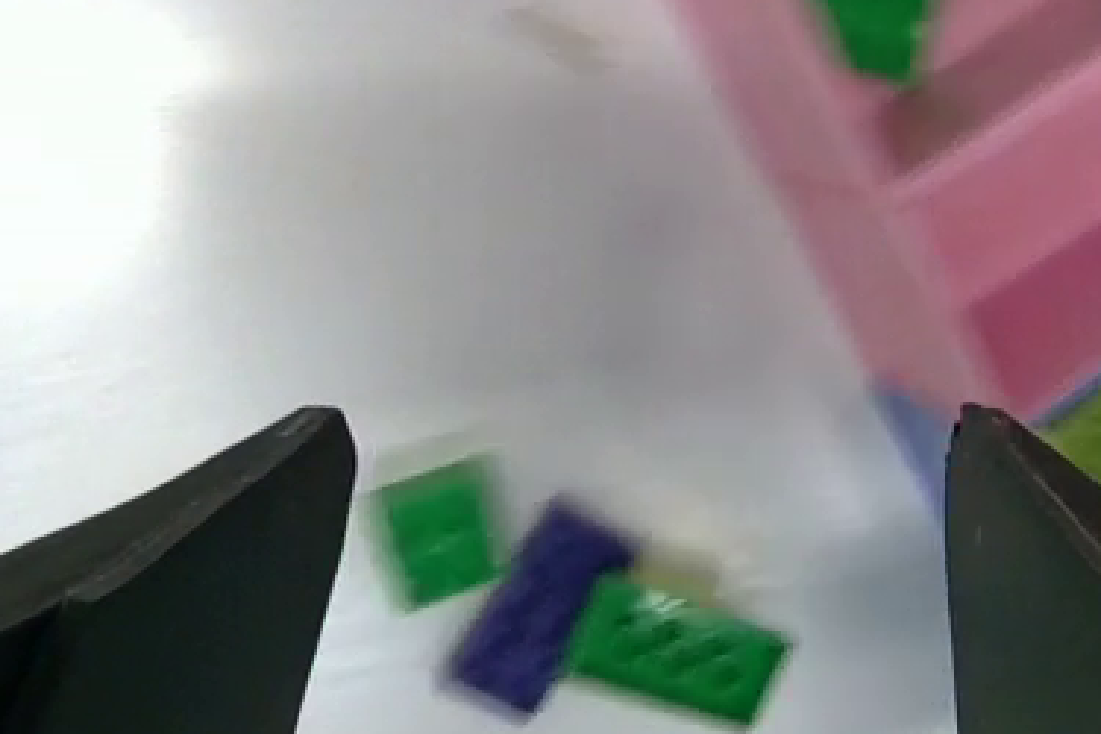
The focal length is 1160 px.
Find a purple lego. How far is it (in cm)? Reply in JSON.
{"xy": [512, 656], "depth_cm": 33.8}
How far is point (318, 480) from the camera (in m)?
0.14
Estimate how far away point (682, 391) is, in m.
0.35
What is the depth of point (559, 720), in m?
0.36
